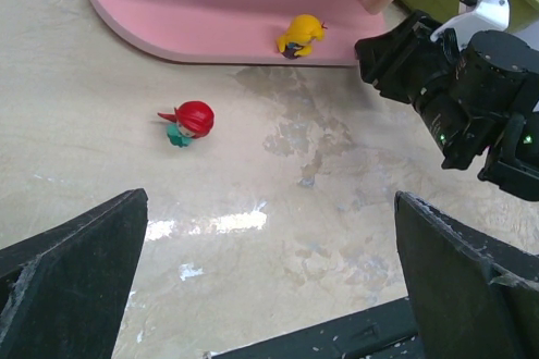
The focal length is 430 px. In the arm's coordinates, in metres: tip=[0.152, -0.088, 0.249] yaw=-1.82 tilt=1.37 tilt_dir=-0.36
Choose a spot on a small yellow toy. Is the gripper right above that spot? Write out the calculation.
Small yellow toy: pixel (305, 29)
Where the gripper would land: (130, 290)
Error right in the picture ≈ 0.118 m
Error up in the picture ≈ 0.258 m
Picture right, in the arm's axes = (cos(yaw), sin(yaw)) = (cos(-1.82), sin(-1.82)) = (-0.247, -0.969)
Picture up, in the arm's axes = (-sin(yaw), cos(yaw)) = (0.969, -0.247)
Move = error right * picture right + error up * picture up = 0.118 * (-0.247, -0.969) + 0.258 * (0.969, -0.247) = (0.221, -0.178) m
Goal = tip + move = (0.152, -0.088) + (0.221, -0.178) = (0.373, -0.266) m
Distance to move = sqrt(0.221^2 + (-0.178)^2) = 0.284 m
Lined up (within 0.02 m)? 0.284 >= 0.02, so no
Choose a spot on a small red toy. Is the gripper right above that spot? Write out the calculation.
Small red toy: pixel (192, 122)
Where the gripper would land: (130, 290)
Error right in the picture ≈ 0.020 m
Error up in the picture ≈ 0.135 m
Picture right, in the arm's axes = (cos(yaw), sin(yaw)) = (cos(-1.82), sin(-1.82)) = (-0.247, -0.969)
Picture up, in the arm's axes = (-sin(yaw), cos(yaw)) = (0.969, -0.247)
Move = error right * picture right + error up * picture up = 0.020 * (-0.247, -0.969) + 0.135 * (0.969, -0.247) = (0.126, -0.053) m
Goal = tip + move = (0.152, -0.088) + (0.126, -0.053) = (0.278, -0.141) m
Distance to move = sqrt(0.126^2 + (-0.053)^2) = 0.137 m
Lined up (within 0.02 m)? 0.137 >= 0.02, so no
